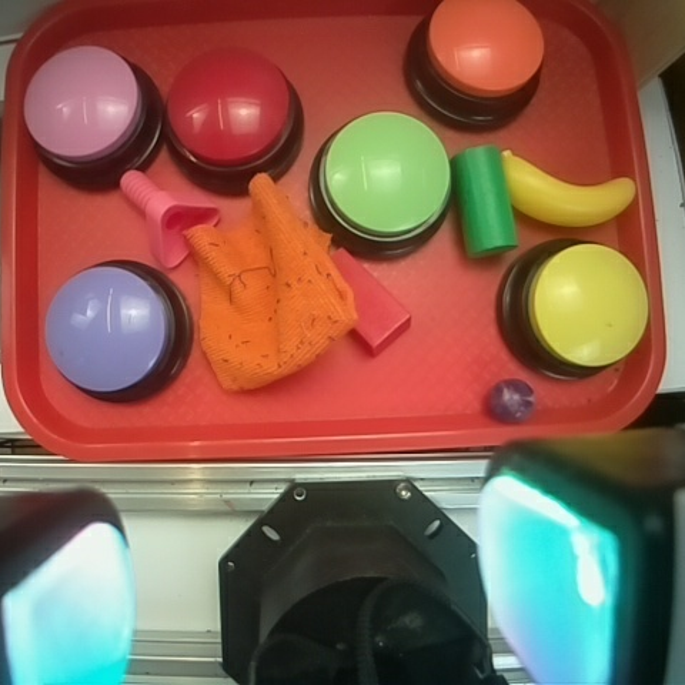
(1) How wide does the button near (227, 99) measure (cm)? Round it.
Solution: 7 centimetres or so.
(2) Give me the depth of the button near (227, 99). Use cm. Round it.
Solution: That's 26 centimetres.
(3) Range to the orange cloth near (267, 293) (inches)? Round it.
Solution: The orange cloth near (267, 293) sits about 10 inches away.
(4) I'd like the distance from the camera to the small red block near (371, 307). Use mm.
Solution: 273 millimetres from the camera.
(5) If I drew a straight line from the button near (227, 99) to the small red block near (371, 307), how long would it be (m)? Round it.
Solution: ~0.14 metres
